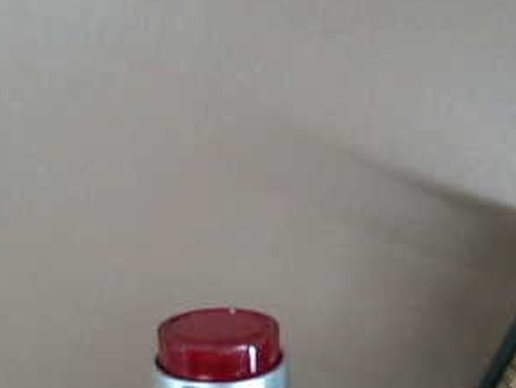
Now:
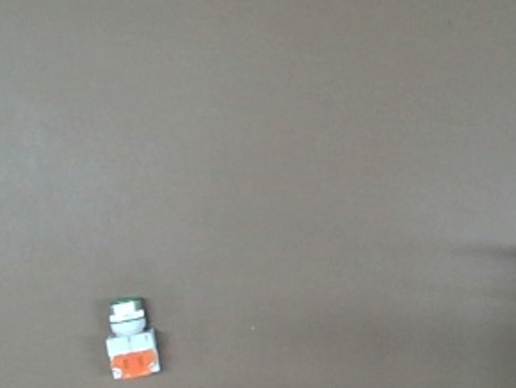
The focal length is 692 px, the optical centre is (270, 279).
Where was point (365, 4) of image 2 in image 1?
out of view
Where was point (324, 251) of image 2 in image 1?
[162, 100]
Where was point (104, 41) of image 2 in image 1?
out of view
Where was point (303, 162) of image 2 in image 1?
out of view
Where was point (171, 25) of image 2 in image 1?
out of view
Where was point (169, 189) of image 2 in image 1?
out of view
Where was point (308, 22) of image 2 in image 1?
out of view
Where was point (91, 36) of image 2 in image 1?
out of view
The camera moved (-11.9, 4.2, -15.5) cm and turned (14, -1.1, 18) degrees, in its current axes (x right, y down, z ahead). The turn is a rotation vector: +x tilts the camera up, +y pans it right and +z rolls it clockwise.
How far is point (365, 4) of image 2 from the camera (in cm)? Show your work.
Same point in image 1: out of view, so can't triangulate
Depth by eye ~ 58.5 cm
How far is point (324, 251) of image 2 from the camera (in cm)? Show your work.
Same point in image 1: (162, 100)
Lens distortion: small
Corrected for the turn = (162, 100) rotated by (-14, 1.1, -18) degrees = (155, 309)
Parallax in x = 155 - 324 = -169 px
Pixels from centre = 155 - 270 = -115 px
Depth = (focal length * move right - pixels from centre * move ahead) / parallax = (692 * (-11.9) - (-115) * (-15.5)) / (-169) = (-8234.8 - 1782.5) / (-169) = -10017.3 / (-169) = 59.3 cm
